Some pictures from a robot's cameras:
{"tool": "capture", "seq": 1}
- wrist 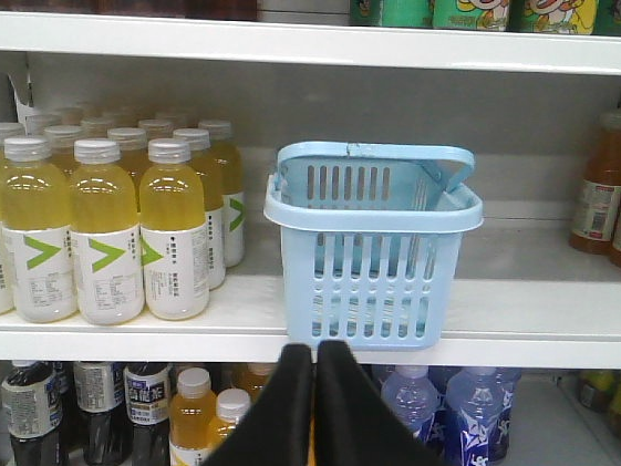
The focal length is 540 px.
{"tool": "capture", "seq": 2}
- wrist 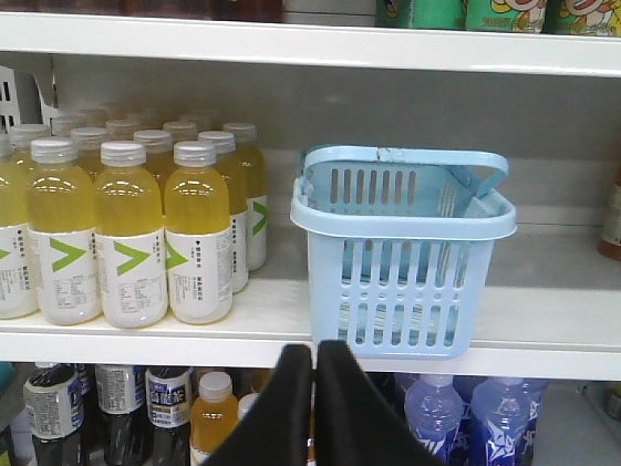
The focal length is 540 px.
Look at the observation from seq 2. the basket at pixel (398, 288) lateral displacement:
right by 8.2 centimetres
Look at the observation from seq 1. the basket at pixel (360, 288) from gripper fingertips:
38.1 centimetres
